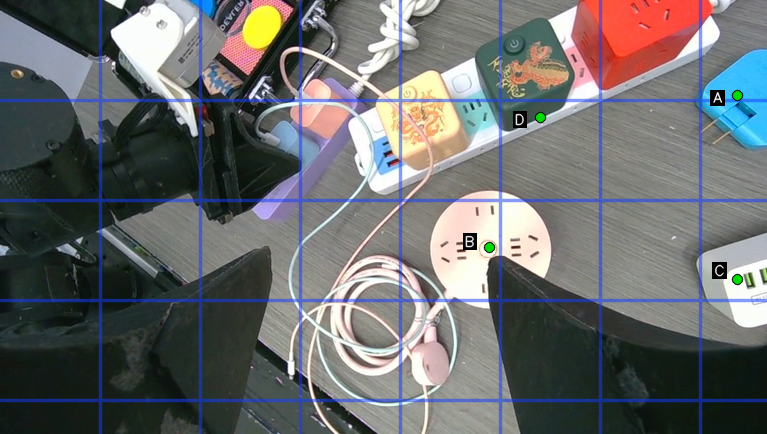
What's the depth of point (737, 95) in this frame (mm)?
295 mm

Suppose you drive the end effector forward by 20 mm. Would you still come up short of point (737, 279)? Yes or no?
yes

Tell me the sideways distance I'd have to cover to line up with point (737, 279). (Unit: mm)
243 mm to the right

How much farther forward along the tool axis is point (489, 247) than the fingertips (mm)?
110 mm

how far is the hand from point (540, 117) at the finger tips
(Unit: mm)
235 mm

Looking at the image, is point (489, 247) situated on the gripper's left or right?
right

